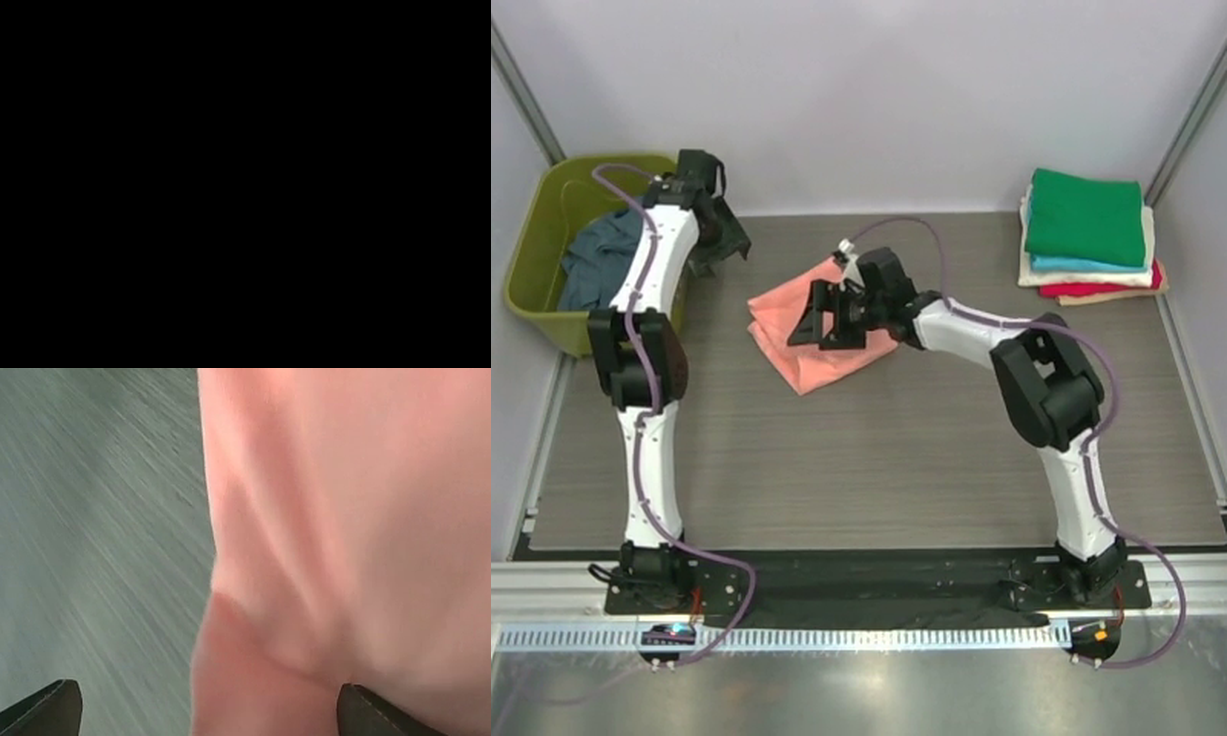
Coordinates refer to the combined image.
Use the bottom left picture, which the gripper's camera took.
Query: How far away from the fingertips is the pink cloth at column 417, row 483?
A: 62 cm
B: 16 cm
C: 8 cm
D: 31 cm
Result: C
